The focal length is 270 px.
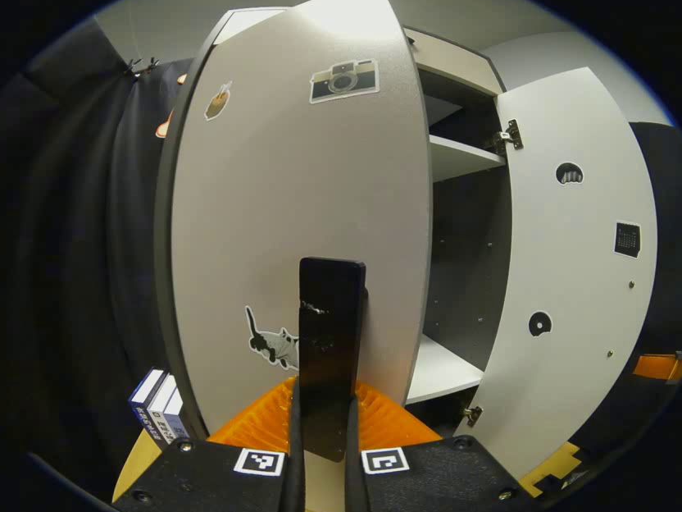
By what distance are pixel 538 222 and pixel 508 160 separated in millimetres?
132

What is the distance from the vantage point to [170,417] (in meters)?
0.318

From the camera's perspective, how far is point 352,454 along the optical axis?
6.4 cm

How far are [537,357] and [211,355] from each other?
0.440 metres

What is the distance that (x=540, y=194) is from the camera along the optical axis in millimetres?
301

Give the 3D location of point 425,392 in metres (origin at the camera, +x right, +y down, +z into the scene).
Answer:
(0.149, 0.261, 0.374)

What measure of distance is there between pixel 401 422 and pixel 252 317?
136 millimetres

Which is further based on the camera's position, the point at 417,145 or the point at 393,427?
the point at 417,145

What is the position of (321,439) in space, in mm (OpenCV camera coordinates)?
(-9, 116, 113)

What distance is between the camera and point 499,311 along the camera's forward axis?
38.8cm

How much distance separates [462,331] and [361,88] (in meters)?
0.506

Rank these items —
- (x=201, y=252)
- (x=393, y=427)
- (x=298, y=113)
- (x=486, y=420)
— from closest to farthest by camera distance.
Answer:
(x=393, y=427), (x=298, y=113), (x=201, y=252), (x=486, y=420)

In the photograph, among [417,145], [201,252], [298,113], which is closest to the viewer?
[417,145]

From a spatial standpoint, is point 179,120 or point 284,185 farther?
point 179,120

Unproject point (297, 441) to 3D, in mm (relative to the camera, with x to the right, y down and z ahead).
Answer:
(-15, 78, 74)

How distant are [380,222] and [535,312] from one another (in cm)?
34.3

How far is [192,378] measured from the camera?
0.228m

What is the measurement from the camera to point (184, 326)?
223 millimetres

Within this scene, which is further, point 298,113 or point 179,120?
point 179,120

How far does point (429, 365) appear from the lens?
46.2cm

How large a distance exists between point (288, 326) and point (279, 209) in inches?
3.56

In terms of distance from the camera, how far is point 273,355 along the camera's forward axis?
0.578 ft

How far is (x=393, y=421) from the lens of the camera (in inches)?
3.47
